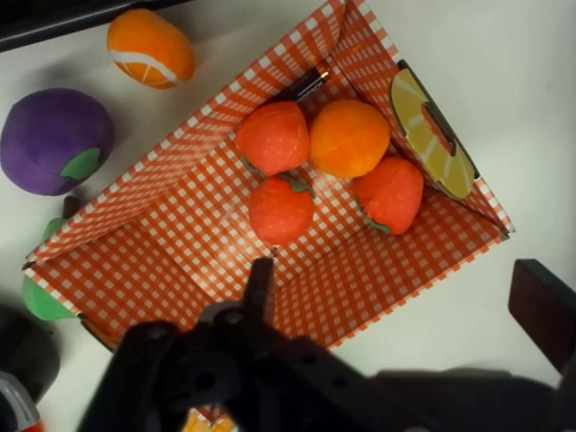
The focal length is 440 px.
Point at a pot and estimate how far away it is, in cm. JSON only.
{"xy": [15, 342], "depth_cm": 37.3}
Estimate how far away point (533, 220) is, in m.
0.391
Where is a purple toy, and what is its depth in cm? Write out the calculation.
Location: (54, 132)
Endpoints: (19, 186), (86, 94)
Apparent size = √((86 - 19)² + (186 - 94)²) = 114 px
Real size ≈ 8.0 cm
Depth = focal length · real size / apparent size = 440 · 8.0 / 114 = 30.9 cm
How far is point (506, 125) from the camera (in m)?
0.357
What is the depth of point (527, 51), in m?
0.335
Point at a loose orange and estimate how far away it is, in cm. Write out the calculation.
Location: (150, 47)
Endpoints: (132, 79), (169, 22)
Apparent size = √((169 - 132)² + (79 - 22)²) = 68 px
Real size ≈ 4.5 cm
Depth = focal length · real size / apparent size = 440 · 4.5 / 68 = 29.1 cm
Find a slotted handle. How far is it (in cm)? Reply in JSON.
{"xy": [429, 135], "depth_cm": 23.8}
